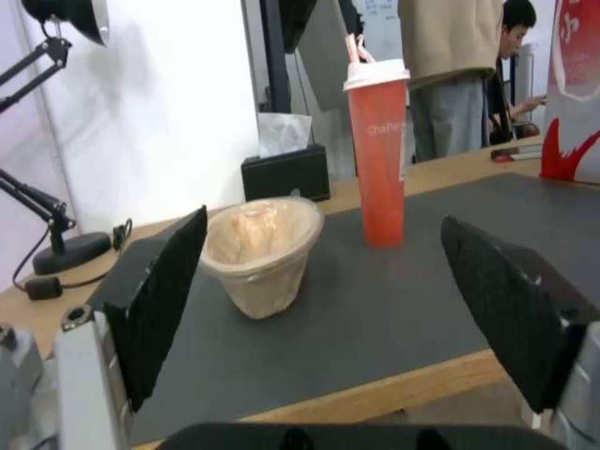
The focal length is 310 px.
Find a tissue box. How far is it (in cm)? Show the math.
Pixel: (272, 177)
Opposite edges: (243, 181), (327, 171)
Apparent span = √((327 - 243)² + (181 - 171)²) = 85 px
True span ≈ 19.1 cm
Depth = focal length · true span / apparent span = 310 · 19.1 / 85 = 69.7 cm
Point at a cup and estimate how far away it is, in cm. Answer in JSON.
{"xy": [375, 85], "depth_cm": 37.3}
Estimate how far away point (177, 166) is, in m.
0.814
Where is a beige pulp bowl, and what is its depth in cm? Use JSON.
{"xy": [259, 242], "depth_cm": 43.4}
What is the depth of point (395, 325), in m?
0.293
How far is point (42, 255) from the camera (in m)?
0.627
